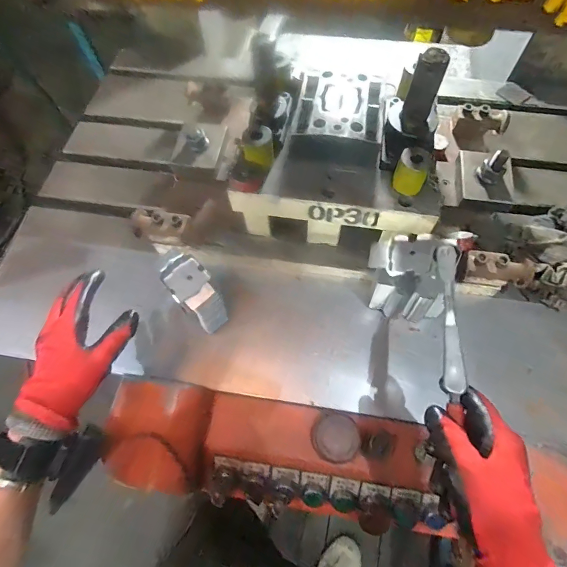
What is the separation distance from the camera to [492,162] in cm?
55.3

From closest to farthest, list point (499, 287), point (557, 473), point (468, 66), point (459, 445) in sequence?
point (459, 445), point (557, 473), point (499, 287), point (468, 66)

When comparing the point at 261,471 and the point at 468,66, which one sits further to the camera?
the point at 468,66

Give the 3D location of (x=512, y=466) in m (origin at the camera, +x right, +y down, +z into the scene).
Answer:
(0.177, 0.141, 0.293)

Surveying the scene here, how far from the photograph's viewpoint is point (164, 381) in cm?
53.1

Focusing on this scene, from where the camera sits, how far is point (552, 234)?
1.832 feet

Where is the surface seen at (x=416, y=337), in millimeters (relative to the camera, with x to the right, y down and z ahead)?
(196, 78, 548)

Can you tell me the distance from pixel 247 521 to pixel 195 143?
0.56m

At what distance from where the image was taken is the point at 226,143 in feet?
2.08

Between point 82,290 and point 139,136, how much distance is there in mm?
428

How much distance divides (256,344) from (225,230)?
7.47 inches

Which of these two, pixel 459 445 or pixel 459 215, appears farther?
pixel 459 215

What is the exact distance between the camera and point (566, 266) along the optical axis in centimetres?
53.4

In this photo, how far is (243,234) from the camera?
0.59 m

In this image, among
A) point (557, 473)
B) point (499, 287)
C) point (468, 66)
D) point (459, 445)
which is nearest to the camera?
point (459, 445)

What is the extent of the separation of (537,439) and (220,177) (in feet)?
1.97

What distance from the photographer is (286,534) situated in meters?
1.09

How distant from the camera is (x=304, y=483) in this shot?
20.07 inches

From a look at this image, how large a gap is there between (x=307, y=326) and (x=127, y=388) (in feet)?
0.88

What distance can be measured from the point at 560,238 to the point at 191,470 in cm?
62.4

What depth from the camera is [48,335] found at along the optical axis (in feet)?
1.27

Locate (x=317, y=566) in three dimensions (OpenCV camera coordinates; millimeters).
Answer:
(96, 798, 1096)

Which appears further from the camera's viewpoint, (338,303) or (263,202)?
(338,303)
